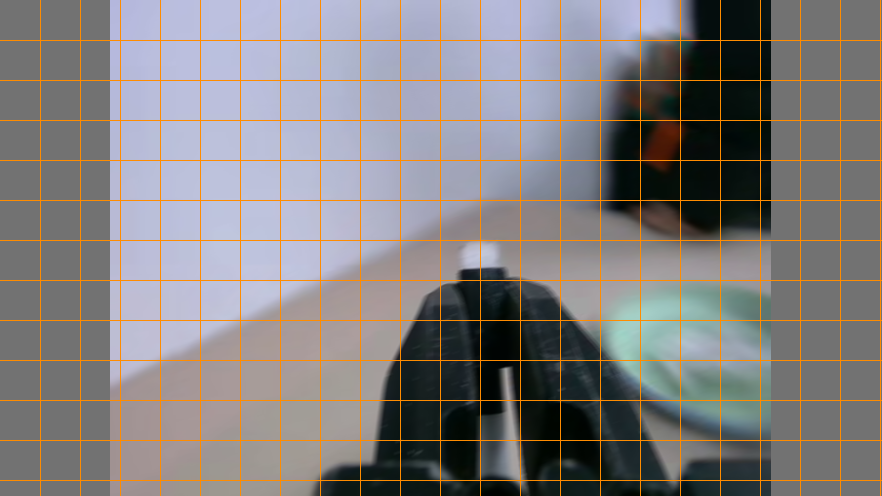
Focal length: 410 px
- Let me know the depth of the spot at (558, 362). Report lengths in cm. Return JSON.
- {"value_cm": 6.7}
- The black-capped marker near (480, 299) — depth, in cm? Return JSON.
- {"value_cm": 9.2}
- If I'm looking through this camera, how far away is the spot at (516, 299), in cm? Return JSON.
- {"value_cm": 8.5}
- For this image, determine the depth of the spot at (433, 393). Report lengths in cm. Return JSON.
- {"value_cm": 6.2}
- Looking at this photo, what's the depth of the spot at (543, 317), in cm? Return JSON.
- {"value_cm": 7.7}
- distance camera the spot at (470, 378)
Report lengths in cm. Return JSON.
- {"value_cm": 6.4}
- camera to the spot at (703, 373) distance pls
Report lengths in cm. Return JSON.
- {"value_cm": 34.6}
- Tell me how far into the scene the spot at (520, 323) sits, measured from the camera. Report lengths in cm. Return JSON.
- {"value_cm": 8.0}
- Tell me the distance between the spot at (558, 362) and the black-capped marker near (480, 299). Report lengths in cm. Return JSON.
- {"value_cm": 2.8}
